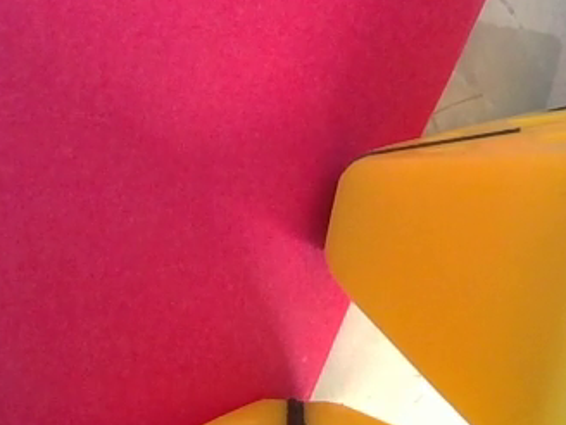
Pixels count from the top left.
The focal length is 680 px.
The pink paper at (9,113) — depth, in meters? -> Maybe 0.062 m.
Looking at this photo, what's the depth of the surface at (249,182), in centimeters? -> The surface at (249,182) sits about 8.0 cm away.
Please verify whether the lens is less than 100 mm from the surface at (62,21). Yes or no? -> yes
